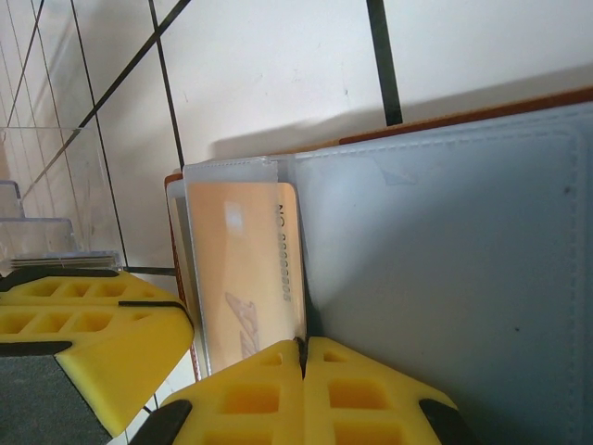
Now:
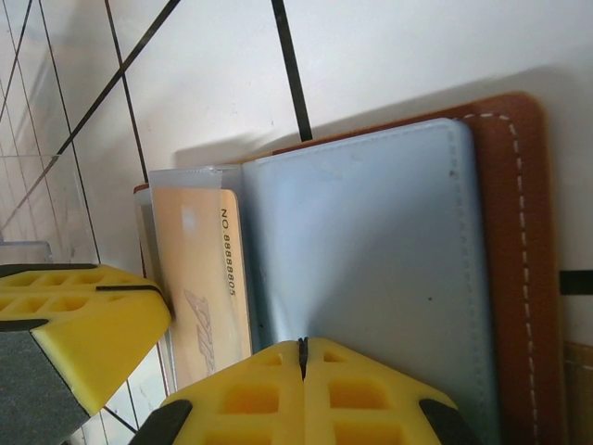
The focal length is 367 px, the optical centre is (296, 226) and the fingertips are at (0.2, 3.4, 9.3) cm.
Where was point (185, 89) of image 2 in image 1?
[235, 63]
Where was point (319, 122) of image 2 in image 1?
[413, 97]
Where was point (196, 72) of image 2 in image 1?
[250, 36]
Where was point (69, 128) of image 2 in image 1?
[92, 100]
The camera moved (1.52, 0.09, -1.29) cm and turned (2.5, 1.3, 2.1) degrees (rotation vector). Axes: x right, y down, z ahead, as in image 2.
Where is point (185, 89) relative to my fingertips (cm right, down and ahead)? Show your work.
Match in image 1: (235, 63)
Lens distortion: small
With the camera's turn undone = (235, 63) rotated by (-2.5, -1.3, -2.1) degrees = (222, 84)
Parallax in x = 222 - 185 = 37 px
Pixels from centre = 222 - 296 = -74 px
Depth = (focal length × move right - pixels from centre × move ahead) / parallax = (367 × 1.52 - (-74) × (-1.29)) / 37 = (557.84 - 95.46) / 37 = 462.38 / 37 = 12.5 cm
Right of the camera = (x - centre x) × depth / focal length = (185 - 296) × 12.5 / 367 = -3.8 cm
Down from the camera = (y - centre y) × depth / focal length = (89 - 226) × 12.5 / 367 = -4.7 cm
Offset = (right, down, depth) - fingertips = (-3.8, -4.7, 12.5) - (0.2, 3.4, 9.3) = (-4.0, -8.1, 3.2) cm
Would closing now pinch that exact spot? no
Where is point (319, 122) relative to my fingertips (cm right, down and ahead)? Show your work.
Match in image 1: (413, 97)
Lens distortion: small
With the camera's turn undone = (413, 97) rotated by (-2.5, -1.3, -2.1) degrees = (398, 112)
Parallax in x = 398 - 319 = 79 px
Pixels from centre = 398 - 296 = 102 px
Depth = (focal length × move right - pixels from centre × move ahead) / parallax = (367 × 1.52 - 102 × (-1.29)) / 79 = (557.84 - (-131.58)) / 79 = 689.42 / 79 = 8.7 cm
Right of the camera = (x - centre x) × depth / focal length = (319 - 296) × 8.7 / 367 = 0.5 cm
Down from the camera = (y - centre y) × depth / focal length = (122 - 226) × 8.7 / 367 = -2.5 cm
Offset = (right, down, depth) - fingertips = (0.5, -2.5, 8.7) - (0.2, 3.4, 9.3) = (0.3, -5.9, -0.6) cm
Would closing now pinch that exact spot? no
